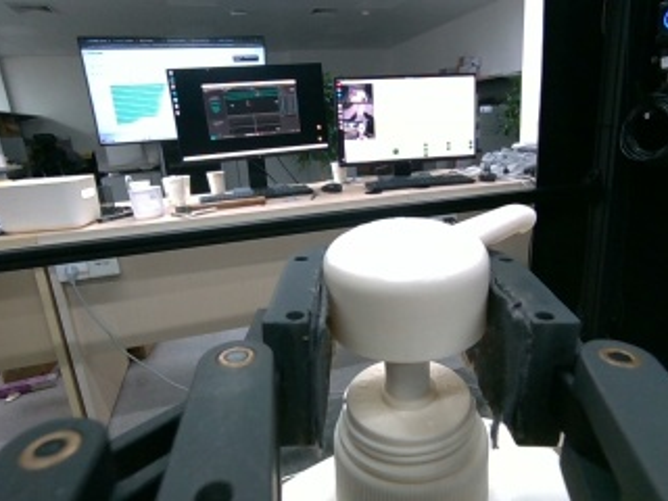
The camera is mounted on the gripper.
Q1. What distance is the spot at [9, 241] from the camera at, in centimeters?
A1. approx. 131.0 cm

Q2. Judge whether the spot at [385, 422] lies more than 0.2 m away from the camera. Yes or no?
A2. no

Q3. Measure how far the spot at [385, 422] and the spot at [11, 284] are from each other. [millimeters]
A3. approx. 1666 mm

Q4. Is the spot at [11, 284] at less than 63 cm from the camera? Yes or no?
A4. no

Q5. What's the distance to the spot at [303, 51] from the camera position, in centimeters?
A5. approx. 554.8 cm

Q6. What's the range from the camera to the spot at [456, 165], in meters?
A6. approx. 1.958 m

